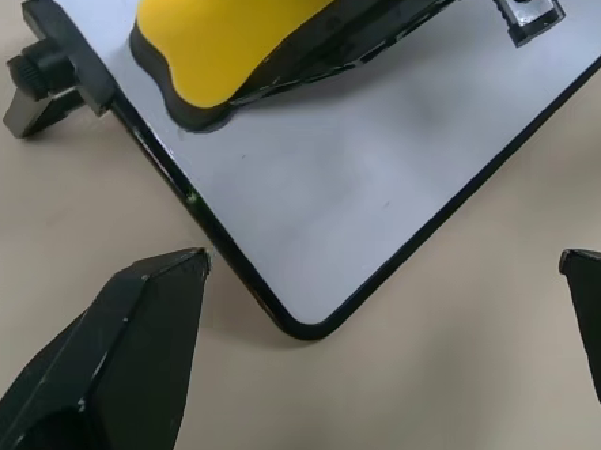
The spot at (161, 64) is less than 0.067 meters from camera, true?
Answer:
no
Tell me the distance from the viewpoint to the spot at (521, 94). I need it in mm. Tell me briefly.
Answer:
The estimated depth of the spot at (521, 94) from the camera is 213 millimeters.
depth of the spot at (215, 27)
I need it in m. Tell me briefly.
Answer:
The spot at (215, 27) appears at a camera distance of 0.151 meters.
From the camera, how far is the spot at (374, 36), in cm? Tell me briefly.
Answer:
The depth of the spot at (374, 36) is 15.2 centimeters.
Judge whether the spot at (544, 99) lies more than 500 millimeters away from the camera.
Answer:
no
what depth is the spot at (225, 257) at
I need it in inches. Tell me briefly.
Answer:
The range from the camera to the spot at (225, 257) is 6.1 inches.
